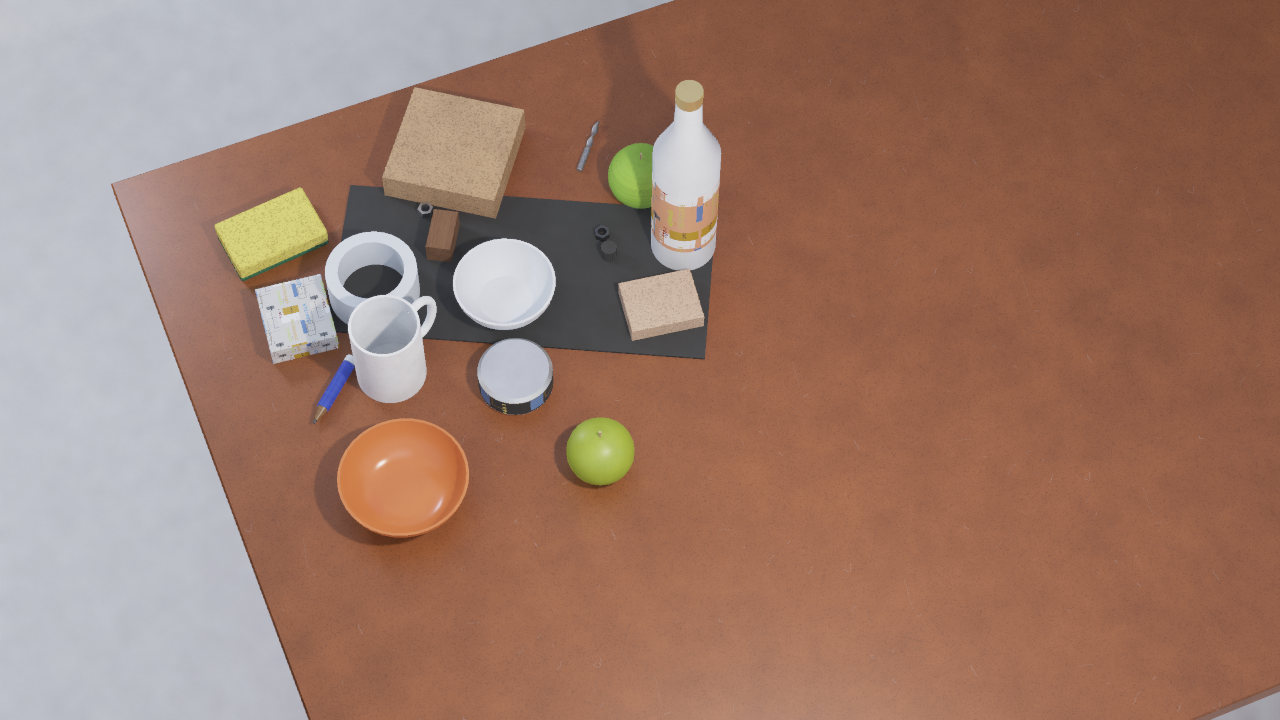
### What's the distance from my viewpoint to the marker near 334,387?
276 cm

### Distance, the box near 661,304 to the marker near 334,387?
38 cm

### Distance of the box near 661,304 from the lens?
281 cm

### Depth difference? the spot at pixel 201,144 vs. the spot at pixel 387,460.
116 cm

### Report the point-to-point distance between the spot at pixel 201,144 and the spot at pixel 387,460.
132 cm

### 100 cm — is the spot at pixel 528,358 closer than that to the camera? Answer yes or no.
No

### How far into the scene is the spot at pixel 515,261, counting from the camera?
284 cm

